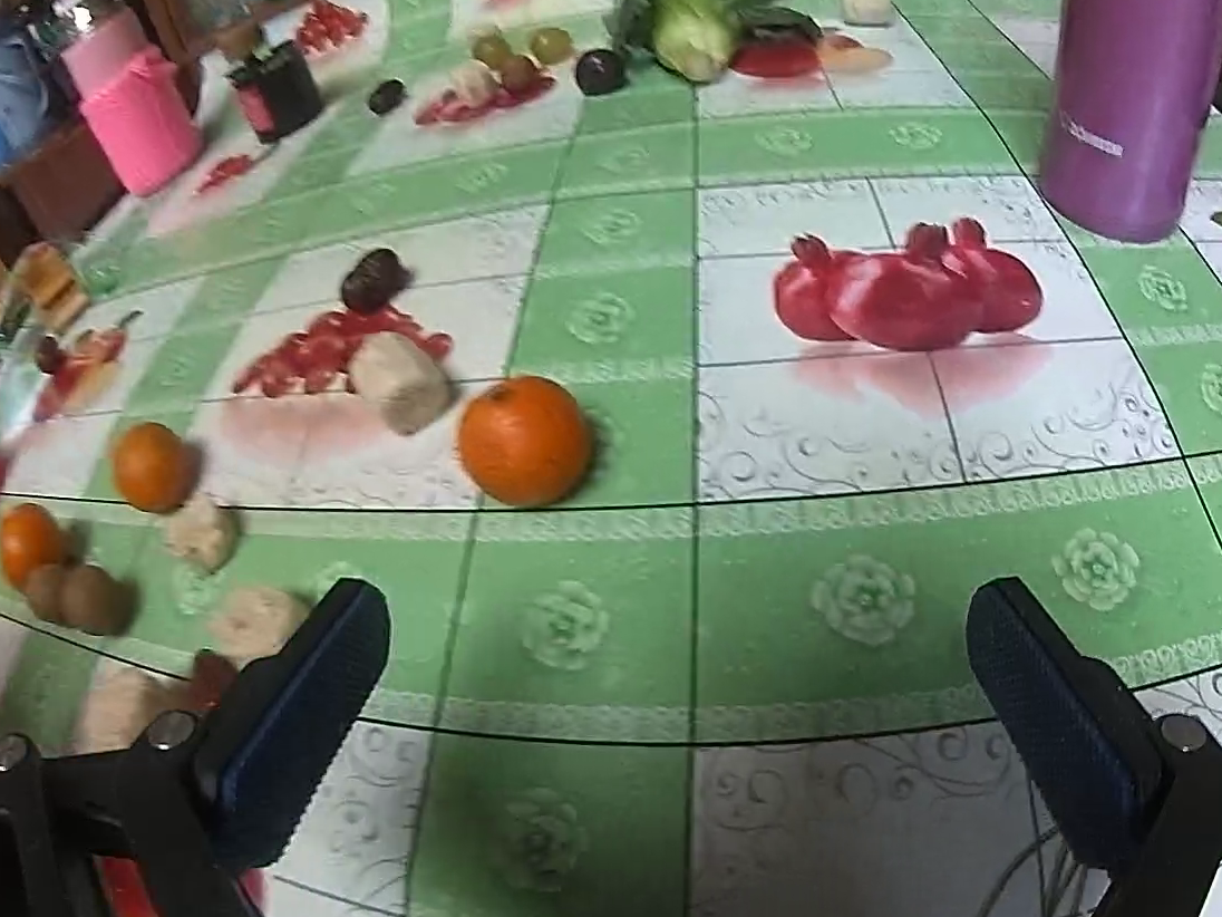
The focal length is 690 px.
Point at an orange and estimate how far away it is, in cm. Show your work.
Pixel: (525, 433)
Edge pixels: (490, 389), (561, 499)
Apparent size = √((561 − 490)² + (499 − 389)²) = 131 px
True size ≈ 3.1 cm
Depth = focal length × true size ÷ apparent size = 690 × 3.1 ÷ 131 = 16.3 cm
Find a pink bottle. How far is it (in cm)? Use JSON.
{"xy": [135, 110], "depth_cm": 36.2}
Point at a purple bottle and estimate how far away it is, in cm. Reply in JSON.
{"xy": [1114, 15], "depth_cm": 16.1}
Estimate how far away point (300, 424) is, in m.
0.205
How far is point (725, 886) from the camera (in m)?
0.104
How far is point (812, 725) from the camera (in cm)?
12.5
